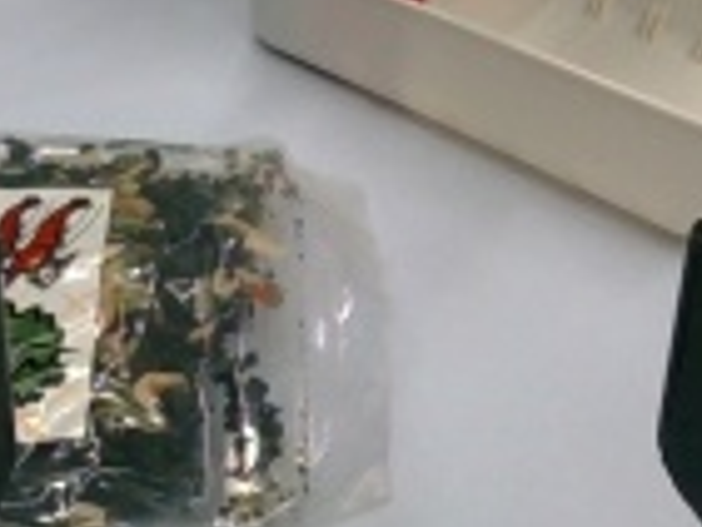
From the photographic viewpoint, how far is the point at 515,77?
1.252 feet

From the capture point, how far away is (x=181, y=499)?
26.3 centimetres

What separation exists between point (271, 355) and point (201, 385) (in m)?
0.02

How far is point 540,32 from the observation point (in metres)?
0.49

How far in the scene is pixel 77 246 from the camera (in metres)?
0.31

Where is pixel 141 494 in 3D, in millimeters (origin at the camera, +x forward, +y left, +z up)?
(261, 52, -57)

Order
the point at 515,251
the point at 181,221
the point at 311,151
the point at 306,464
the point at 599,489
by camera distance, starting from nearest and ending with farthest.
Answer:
the point at 306,464 → the point at 599,489 → the point at 181,221 → the point at 515,251 → the point at 311,151

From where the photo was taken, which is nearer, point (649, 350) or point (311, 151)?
point (649, 350)

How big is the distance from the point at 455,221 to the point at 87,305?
0.14 m

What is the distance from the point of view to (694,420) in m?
0.10

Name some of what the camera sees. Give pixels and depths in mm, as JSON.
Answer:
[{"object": "tray", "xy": [689, 27], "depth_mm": 478}]

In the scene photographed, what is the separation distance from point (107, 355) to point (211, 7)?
234mm

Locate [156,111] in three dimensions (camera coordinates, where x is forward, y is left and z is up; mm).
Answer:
(412, 74, 57)

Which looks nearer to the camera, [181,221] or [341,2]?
[181,221]

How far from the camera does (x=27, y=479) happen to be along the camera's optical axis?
255 millimetres

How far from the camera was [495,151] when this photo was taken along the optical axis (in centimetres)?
41.9

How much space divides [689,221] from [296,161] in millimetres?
139

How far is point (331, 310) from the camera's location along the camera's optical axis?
0.32 m
